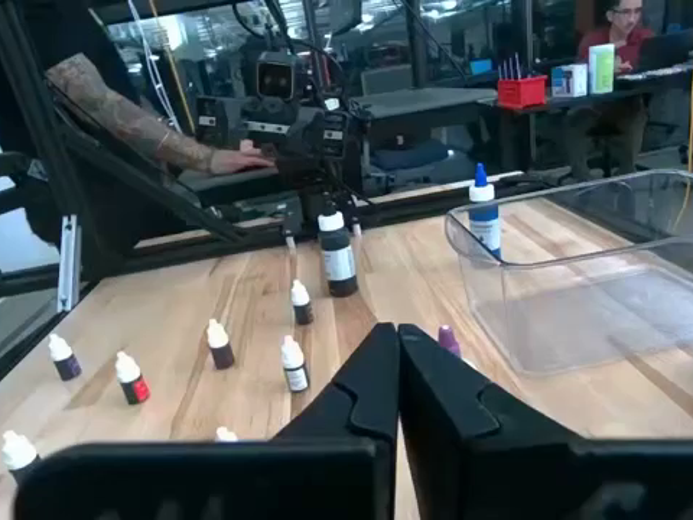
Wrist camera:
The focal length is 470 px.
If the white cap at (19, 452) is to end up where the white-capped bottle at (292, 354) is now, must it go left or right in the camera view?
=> right
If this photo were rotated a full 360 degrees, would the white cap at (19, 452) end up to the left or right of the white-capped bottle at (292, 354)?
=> left
